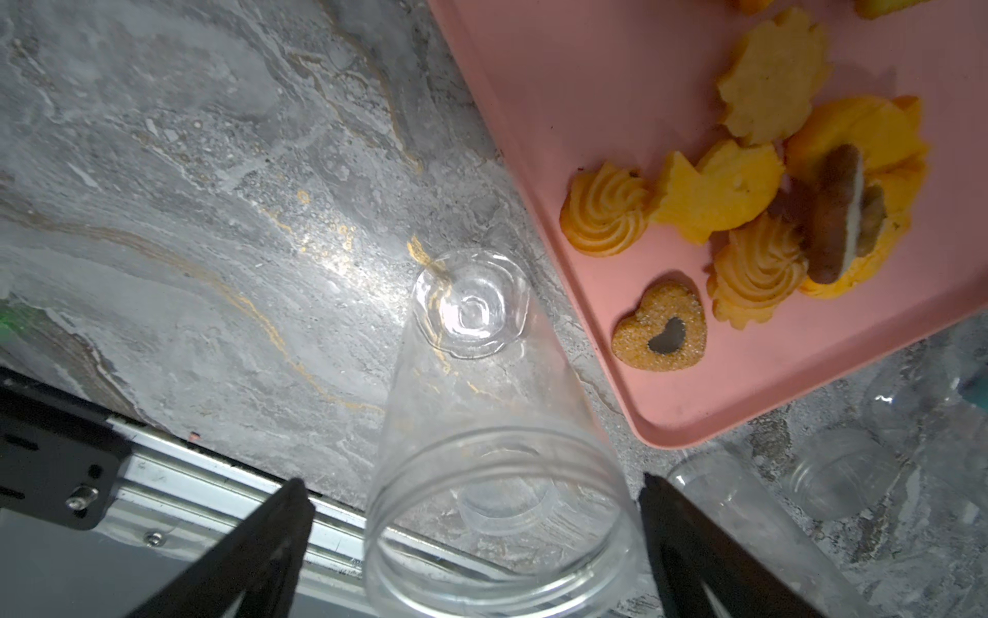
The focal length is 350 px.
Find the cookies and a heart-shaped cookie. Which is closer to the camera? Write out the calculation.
Cookies: pixel (748, 203), depth ≈ 14.8 cm
Heart-shaped cookie: pixel (659, 333), depth ≈ 18.1 cm
Compare the depths: 14.8 < 18.1
Answer: cookies
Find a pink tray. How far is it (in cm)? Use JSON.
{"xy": [588, 80], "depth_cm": 14.2}
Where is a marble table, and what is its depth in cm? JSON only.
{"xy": [187, 187], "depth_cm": 15.0}
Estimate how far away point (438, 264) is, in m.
0.17
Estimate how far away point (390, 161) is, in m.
0.15
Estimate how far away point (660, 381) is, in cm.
20.7
